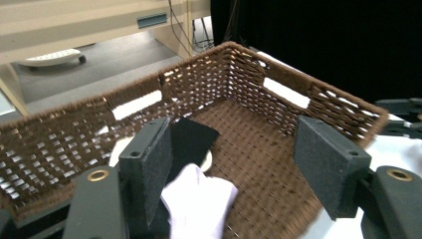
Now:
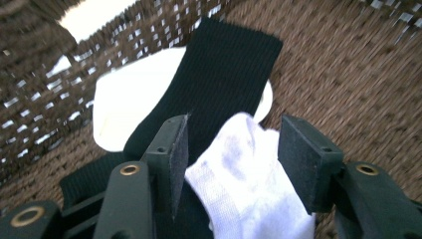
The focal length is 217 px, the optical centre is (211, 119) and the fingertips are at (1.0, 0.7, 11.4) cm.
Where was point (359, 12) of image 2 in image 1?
[264, 124]
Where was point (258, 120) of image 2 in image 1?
[202, 170]
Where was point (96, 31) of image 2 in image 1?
[125, 116]
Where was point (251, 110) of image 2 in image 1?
[198, 163]
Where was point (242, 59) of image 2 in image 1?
[197, 138]
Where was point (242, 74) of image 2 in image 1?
[196, 145]
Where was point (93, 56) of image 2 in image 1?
[120, 128]
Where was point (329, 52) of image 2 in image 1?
[247, 142]
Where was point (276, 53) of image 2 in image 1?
[214, 137]
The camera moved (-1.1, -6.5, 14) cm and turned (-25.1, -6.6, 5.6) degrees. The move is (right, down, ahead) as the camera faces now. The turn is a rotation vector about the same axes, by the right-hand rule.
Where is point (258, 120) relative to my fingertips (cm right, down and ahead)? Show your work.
Match in image 1: (202, 170)
Lens distortion: small
Corrected for the turn = (202, 170) rotated by (25.1, 6.6, -5.6) degrees = (228, 73)
Parallax in y = 73 - 120 = -47 px
Pixels from centre = 73 - 119 = -46 px
Depth = (focal length × move down - pixels from centre × move ahead) / parallax = (217 × (-6.5) - (-46) × 14) / (-47) = (-1410.5 - (-644)) / (-47) = -766.5 / (-47) = 16.3 cm
Right of the camera = (x - centre x) × depth / focal length = (258 - 211) × 16.3 / 217 = 3.5 cm
Down from the camera = (y - centre y) × depth / focal length = (120 - 119) × 16.3 / 217 = 0.1 cm
From the fingertips = (right, down, depth) - fingertips = (3.5, 0.1, 16.3) - (1.0, 0.7, 11.4) = (2.5, -0.6, 4.9) cm
Is that point where the fingertips would close? no
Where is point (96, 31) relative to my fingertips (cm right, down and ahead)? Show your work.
Match in image 1: (125, 116)
Lens distortion: small
Corrected for the turn = (125, 116) rotated by (25.1, 6.6, -5.6) degrees = (141, 24)
Parallax in x = 141 - 96 = 45 px
Pixels from centre = 141 - 211 = -70 px
Depth = (focal length × move right - pixels from centre × move ahead) / parallax = (217 × (-1.1) - (-70) × 14) / 45 = (-238.7 - (-980)) / 45 = 741.3 / 45 = 16.5 cm
Right of the camera ≈ -8.9 cm
Down from the camera ≈ -6.8 cm
From the fingertips = (right, down, depth) - fingertips = (-8.9, -6.8, 16.5) - (1.0, 0.7, 11.4) = (-9.9, -7.5, 5.1) cm
Is that point where the fingertips would close? no
